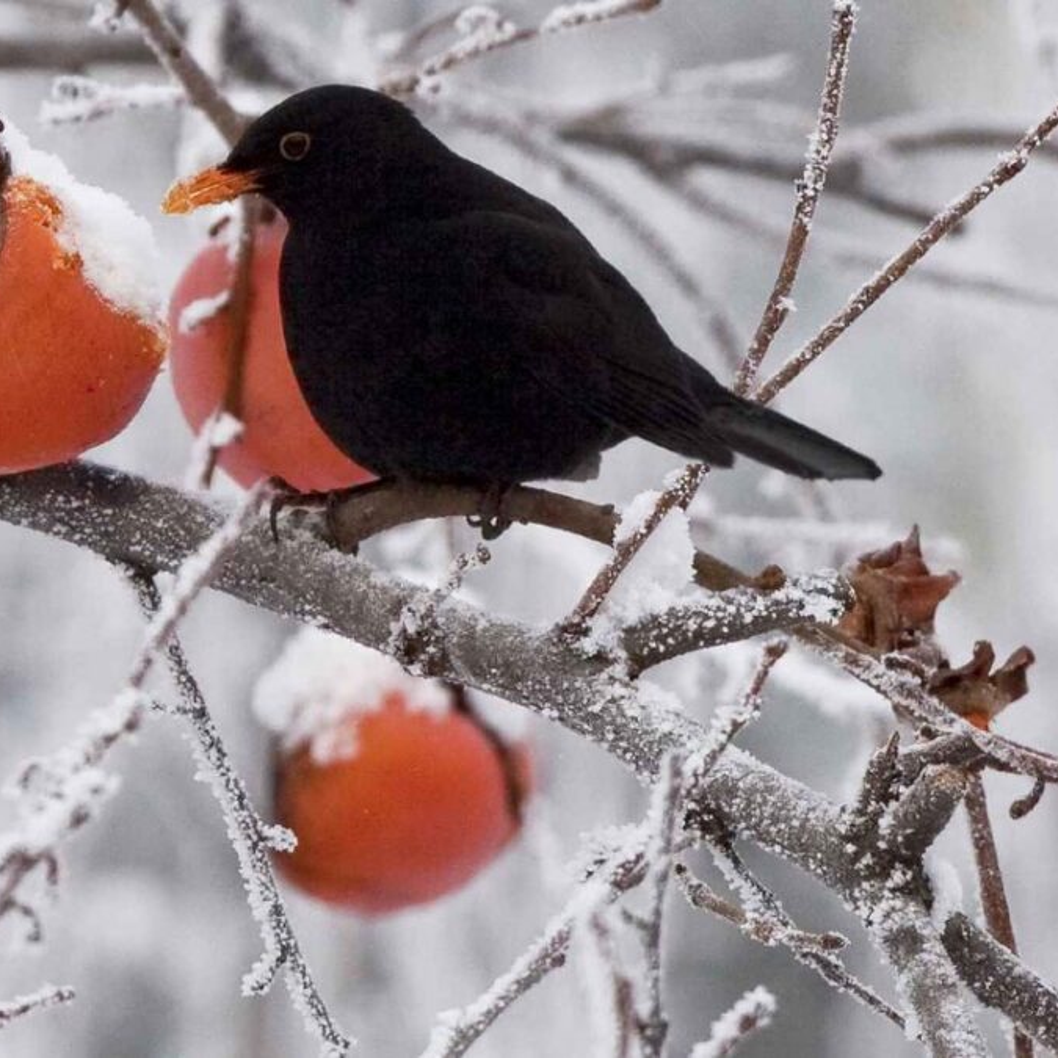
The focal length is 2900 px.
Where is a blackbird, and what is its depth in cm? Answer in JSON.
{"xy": [469, 311], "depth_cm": 62.1}
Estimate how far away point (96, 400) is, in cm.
54.9
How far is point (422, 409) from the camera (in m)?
0.602
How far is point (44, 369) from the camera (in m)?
0.540
